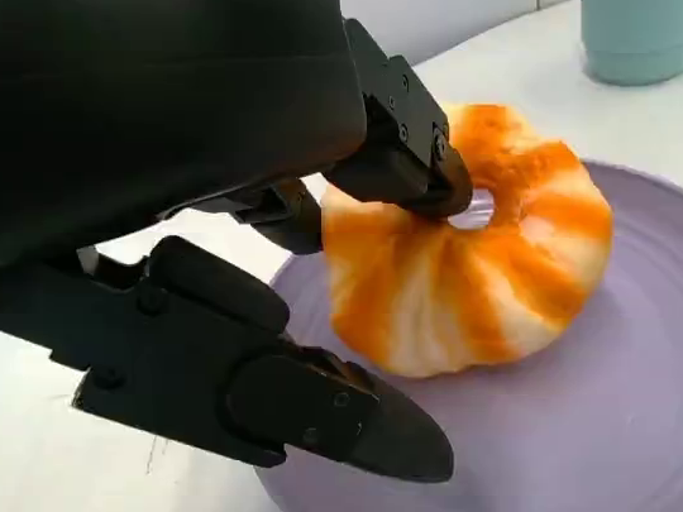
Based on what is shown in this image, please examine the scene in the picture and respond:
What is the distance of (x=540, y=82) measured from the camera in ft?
1.186

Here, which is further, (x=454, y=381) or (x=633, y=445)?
(x=454, y=381)

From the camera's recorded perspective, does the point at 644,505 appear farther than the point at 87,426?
No

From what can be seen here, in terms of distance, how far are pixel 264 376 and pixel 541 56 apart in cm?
38.9

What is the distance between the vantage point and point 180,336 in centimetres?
8.9

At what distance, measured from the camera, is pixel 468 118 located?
18.0 centimetres

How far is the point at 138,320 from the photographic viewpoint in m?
0.085

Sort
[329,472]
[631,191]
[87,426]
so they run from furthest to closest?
[87,426] → [631,191] → [329,472]

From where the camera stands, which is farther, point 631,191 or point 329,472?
point 631,191

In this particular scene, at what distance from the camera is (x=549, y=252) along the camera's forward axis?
16.0 centimetres

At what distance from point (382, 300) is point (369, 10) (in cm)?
35.5

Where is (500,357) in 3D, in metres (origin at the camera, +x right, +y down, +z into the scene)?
(0.053, 0.034, 0.163)

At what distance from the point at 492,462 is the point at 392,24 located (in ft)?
1.303

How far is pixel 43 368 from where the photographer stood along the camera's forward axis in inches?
11.69

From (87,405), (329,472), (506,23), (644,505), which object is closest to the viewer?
(87,405)

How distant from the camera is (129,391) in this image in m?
0.085

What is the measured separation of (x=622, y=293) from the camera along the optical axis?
0.642 ft

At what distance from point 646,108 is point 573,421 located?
0.229 m

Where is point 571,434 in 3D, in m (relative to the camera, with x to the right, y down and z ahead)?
(0.079, 0.062, 0.164)

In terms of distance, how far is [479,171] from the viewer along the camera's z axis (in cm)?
17.7

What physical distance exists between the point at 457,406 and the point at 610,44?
0.874 ft

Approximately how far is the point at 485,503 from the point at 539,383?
0.163 ft

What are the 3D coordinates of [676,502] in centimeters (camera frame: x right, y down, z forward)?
(9.7, 7.2, 13.4)
